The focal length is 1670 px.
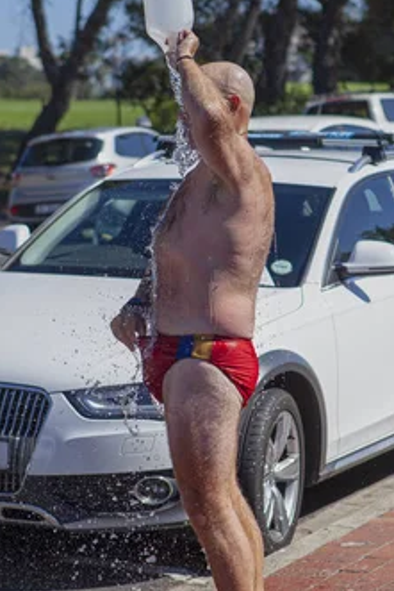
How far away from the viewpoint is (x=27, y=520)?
6399mm

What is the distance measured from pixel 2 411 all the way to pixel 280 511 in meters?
1.19

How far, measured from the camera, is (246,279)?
4.76m

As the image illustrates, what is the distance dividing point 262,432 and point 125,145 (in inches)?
743

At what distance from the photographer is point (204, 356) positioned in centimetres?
476

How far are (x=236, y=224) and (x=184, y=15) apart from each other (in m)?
0.60

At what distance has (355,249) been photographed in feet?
24.2

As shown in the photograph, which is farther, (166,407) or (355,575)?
(355,575)

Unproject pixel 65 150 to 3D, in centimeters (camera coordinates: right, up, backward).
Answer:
(-196, 214, -2479)

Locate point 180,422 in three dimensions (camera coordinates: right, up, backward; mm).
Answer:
(-46, -359, -4763)

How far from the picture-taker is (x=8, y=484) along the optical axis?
20.9 ft

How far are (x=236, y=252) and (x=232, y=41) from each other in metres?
37.1

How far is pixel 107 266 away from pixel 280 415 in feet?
4.40

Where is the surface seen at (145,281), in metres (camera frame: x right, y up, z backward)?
(-0.16, 0.04, -5.15)

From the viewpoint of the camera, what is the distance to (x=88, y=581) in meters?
6.53

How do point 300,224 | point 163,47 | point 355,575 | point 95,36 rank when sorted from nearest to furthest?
point 163,47 < point 355,575 < point 300,224 < point 95,36

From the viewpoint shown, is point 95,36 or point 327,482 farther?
point 95,36

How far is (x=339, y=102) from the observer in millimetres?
31396

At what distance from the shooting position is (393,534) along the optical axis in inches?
266

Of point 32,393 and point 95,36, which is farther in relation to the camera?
point 95,36

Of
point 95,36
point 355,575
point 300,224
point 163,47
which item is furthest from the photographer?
point 95,36

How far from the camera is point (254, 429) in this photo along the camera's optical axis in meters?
6.46

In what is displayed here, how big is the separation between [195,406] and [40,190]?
2010cm
